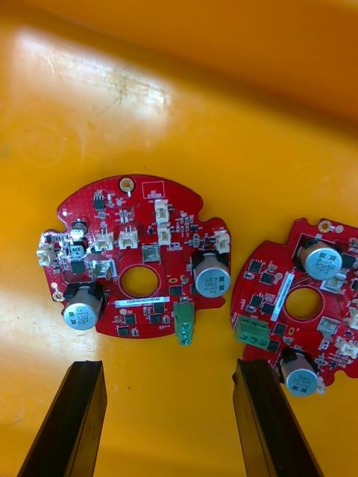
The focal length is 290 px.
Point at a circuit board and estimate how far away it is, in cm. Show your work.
Location: (104, 231)
Edges: (39, 257), (229, 257)
Span in the image = 229 − 39 = 190 px
Real span ≈ 8.8 cm
Distance = focal length × real span ÷ span in the image = 290 × 8.8 ÷ 190 = 13.4 cm
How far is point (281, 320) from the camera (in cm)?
15.8
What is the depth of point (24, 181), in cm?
14.0
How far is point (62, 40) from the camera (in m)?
0.125
